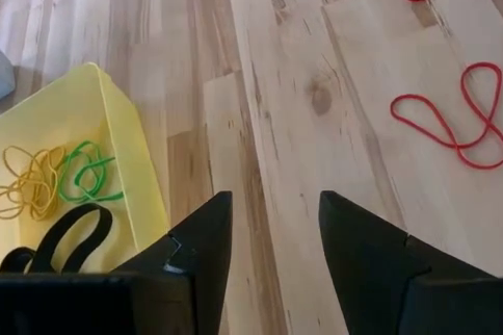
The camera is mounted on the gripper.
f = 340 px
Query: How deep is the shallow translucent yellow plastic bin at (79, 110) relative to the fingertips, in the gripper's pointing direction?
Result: Looks like 0.247 m.
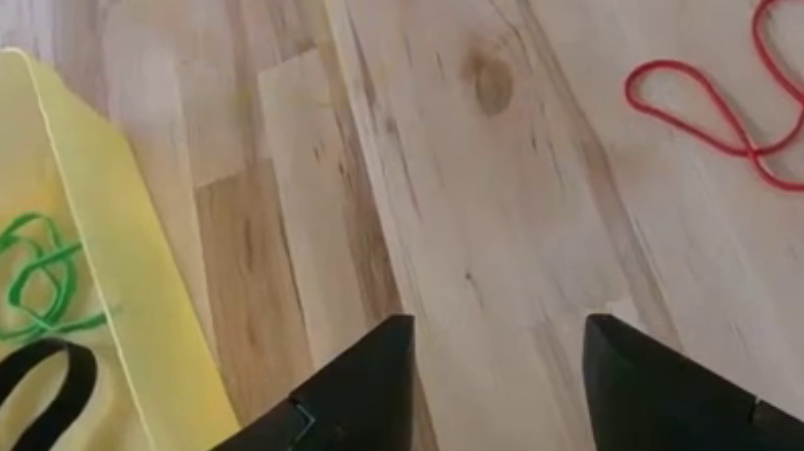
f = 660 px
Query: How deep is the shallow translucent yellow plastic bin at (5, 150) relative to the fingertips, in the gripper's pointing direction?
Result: Looks like 0.225 m.
